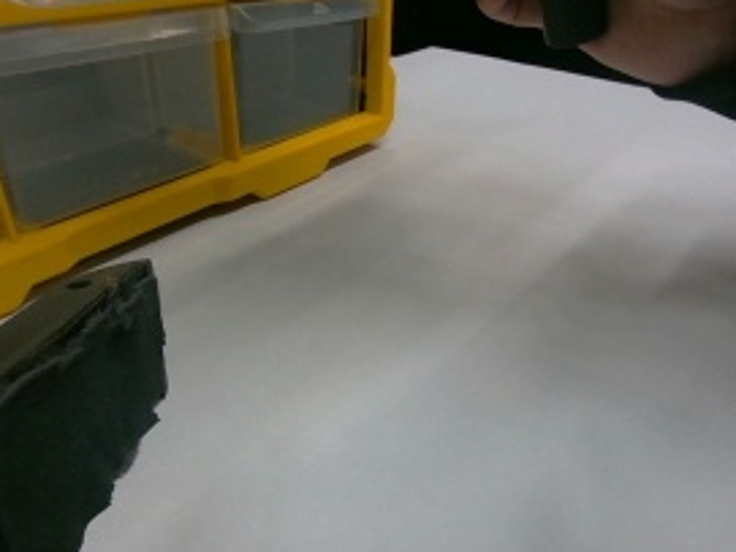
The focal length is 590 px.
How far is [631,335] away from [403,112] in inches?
11.85

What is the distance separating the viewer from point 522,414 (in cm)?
21.1

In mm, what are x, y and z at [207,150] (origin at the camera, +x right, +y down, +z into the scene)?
(-86, -67, 321)

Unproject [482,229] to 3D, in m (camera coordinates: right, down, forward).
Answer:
(0.064, -0.026, 0.325)

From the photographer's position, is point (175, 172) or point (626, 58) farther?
point (175, 172)

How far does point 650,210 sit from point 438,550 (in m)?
0.268

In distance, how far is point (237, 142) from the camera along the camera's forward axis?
329 mm

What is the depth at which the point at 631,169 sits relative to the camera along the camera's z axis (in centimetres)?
40.4

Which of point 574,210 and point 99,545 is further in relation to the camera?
point 574,210

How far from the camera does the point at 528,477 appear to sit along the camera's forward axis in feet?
0.619

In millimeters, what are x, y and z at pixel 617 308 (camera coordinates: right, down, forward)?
(115, 15, 266)

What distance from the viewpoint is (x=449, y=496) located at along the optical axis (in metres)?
0.182

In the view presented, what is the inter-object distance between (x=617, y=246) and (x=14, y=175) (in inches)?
11.47

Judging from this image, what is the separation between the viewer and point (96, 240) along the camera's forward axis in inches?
10.90

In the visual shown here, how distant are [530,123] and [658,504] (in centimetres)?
36.3

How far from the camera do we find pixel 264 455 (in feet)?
0.636

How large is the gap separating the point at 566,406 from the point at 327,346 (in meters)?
0.095

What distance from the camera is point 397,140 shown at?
1.435 feet

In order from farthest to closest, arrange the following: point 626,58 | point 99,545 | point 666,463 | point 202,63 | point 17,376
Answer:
1. point 202,63
2. point 626,58
3. point 666,463
4. point 99,545
5. point 17,376

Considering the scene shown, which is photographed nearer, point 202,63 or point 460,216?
point 202,63

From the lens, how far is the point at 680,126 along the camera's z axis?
0.490 m

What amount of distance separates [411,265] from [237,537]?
157 millimetres

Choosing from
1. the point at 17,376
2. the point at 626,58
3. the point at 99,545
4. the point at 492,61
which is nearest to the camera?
the point at 17,376
